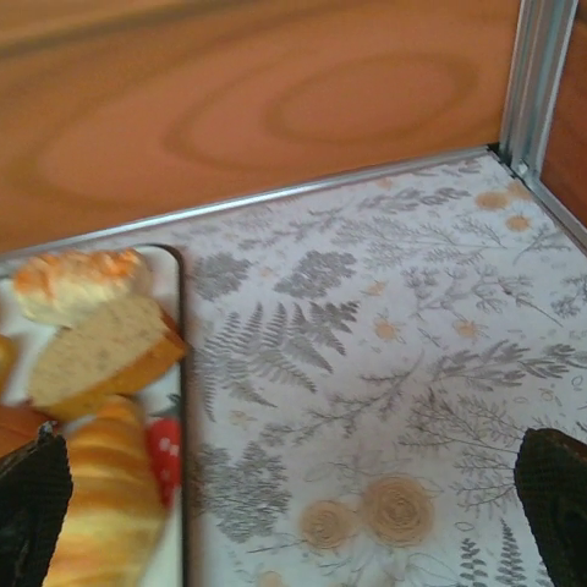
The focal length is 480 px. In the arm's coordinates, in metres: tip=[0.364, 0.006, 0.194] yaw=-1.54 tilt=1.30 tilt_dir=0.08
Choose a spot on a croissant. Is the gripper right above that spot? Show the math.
Croissant: pixel (113, 502)
Where the gripper would land: below the image
Offset right in the image ~ -0.116 m
Offset up in the image ~ 0.060 m
Image right, in the arm's axes = (cos(yaw), sin(yaw)) = (cos(-1.54), sin(-1.54)) = (0.031, -1.000)
Image up, in the arm's axes = (-sin(yaw), cos(yaw)) = (1.000, 0.031)
Move = offset right * image right + offset up * image up = -0.116 * (0.031, -1.000) + 0.060 * (1.000, 0.031) = (0.056, 0.118) m
Target = tip + move = (0.364, 0.006) + (0.056, 0.118) = (0.420, 0.124) m
Distance to move = sqrt(0.056**2 + 0.118**2) = 0.131 m
Lined up (within 0.02 m)? 0.131 >= 0.02, so no
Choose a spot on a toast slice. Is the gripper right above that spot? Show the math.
Toast slice: pixel (100, 355)
Where the gripper would land: below the image
Offset right in the image ~ -0.161 m
Offset up in the image ~ 0.172 m
Image right, in the arm's axes = (cos(yaw), sin(yaw)) = (cos(-1.54), sin(-1.54)) = (0.031, -1.000)
Image up, in the arm's axes = (-sin(yaw), cos(yaw)) = (1.000, 0.031)
Move = offset right * image right + offset up * image up = -0.161 * (0.031, -1.000) + 0.172 * (1.000, 0.031) = (0.167, 0.166) m
Target = tip + move = (0.364, 0.006) + (0.167, 0.166) = (0.531, 0.172) m
Distance to move = sqrt(0.167**2 + 0.166**2) = 0.235 m
Lined up (within 0.02 m)? 0.235 >= 0.02, so no
